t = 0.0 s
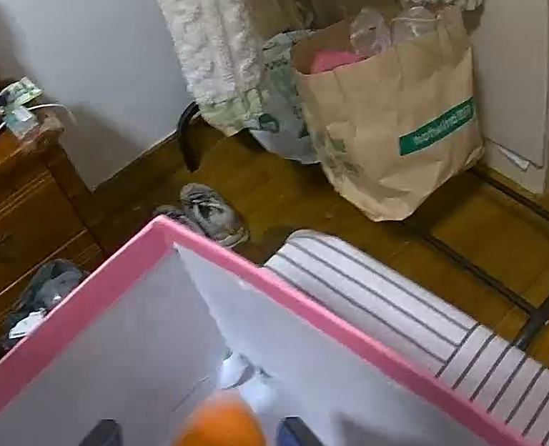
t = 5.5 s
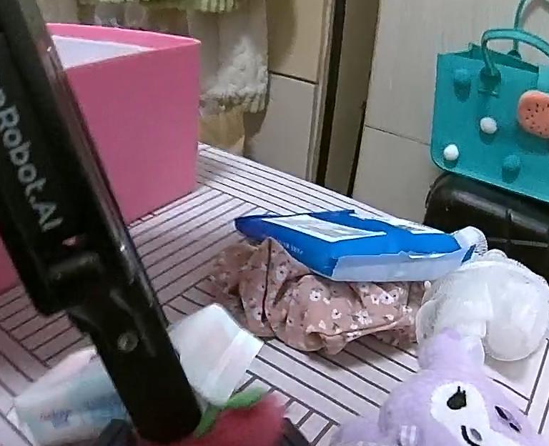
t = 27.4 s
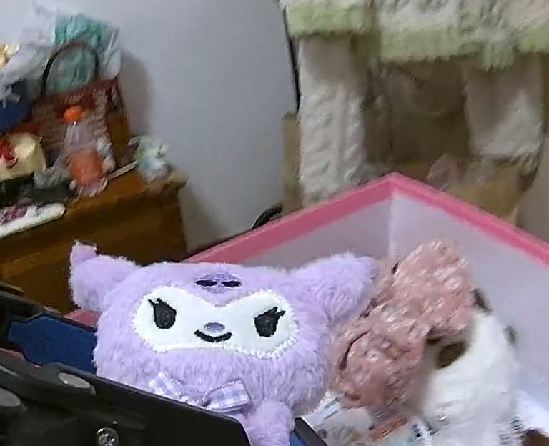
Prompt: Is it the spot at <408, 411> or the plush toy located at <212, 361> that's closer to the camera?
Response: the plush toy located at <212, 361>

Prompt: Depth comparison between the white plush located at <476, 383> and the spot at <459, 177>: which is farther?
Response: the spot at <459, 177>

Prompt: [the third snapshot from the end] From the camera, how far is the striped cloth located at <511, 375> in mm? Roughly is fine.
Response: 226 millimetres

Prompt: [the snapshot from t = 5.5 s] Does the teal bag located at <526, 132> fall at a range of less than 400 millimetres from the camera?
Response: no

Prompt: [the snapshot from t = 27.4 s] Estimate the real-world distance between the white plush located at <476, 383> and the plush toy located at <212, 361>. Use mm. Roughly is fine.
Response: 184 millimetres

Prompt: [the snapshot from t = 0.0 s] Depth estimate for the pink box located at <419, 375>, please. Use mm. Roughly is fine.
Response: 125 millimetres

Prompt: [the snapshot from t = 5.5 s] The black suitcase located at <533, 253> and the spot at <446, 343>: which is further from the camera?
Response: the black suitcase located at <533, 253>

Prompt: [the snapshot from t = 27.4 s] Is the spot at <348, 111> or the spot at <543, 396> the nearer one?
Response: the spot at <543, 396>

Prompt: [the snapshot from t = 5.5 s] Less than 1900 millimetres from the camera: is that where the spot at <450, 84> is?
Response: yes

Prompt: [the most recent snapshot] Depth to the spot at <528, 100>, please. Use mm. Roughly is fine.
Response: 1052 millimetres

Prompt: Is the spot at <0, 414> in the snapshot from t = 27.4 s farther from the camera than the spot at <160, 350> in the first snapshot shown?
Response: no

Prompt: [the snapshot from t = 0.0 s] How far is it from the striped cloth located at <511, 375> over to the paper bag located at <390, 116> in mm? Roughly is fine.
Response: 684 millimetres

